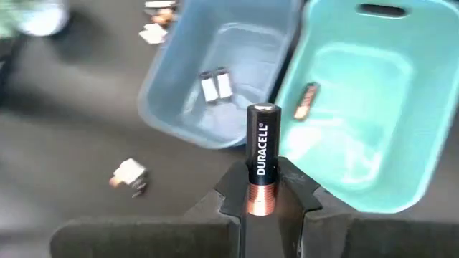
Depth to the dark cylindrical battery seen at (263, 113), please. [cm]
Approximately 9.2 cm.
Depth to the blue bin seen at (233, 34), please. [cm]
Approximately 35.5 cm.
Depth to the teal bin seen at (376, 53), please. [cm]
Approximately 28.0 cm.
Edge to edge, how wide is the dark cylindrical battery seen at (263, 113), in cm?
1.2 cm or so.
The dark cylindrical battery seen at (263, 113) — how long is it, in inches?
It's 1.8 in long.
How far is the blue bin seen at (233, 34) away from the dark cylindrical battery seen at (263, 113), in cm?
Approximately 29.8 cm.
